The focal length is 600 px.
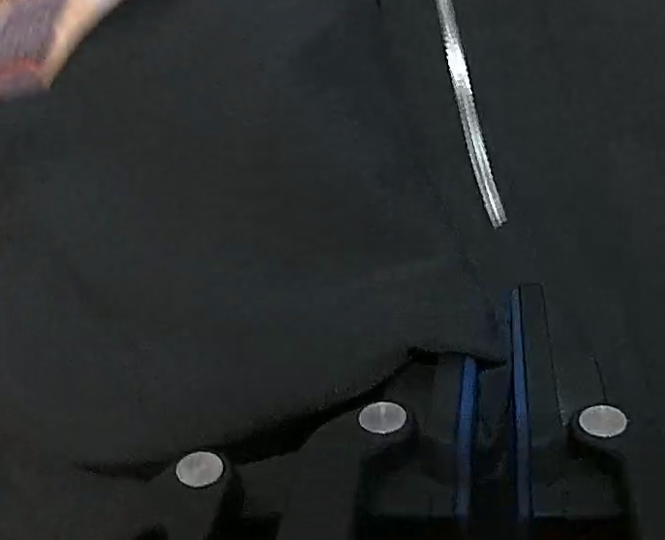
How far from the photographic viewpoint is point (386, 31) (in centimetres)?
20.2

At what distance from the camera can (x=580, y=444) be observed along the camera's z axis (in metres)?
0.076

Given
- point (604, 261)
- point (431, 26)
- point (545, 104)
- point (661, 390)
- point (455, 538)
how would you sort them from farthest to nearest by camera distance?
point (431, 26) > point (545, 104) > point (604, 261) > point (661, 390) > point (455, 538)

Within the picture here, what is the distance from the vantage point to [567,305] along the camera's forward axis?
0.147 meters

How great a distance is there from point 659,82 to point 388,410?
14.6 cm

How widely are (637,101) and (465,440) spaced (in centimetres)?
13.5

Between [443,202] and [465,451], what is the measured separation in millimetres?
105

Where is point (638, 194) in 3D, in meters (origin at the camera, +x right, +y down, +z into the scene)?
(0.086, -0.020, 0.152)

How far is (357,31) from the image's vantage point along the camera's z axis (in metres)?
0.199

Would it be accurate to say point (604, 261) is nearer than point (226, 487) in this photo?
No

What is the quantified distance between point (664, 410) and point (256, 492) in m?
0.100

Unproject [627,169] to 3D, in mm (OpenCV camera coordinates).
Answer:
(86, -28, 157)

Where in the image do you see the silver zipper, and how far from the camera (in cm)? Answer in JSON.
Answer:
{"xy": [456, 50], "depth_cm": 19.1}

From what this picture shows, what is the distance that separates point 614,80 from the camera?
0.169 m

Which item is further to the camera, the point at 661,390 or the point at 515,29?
the point at 515,29

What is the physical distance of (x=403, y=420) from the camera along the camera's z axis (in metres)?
0.085

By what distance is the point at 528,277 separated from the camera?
6.12 inches

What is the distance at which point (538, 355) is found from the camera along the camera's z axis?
97mm
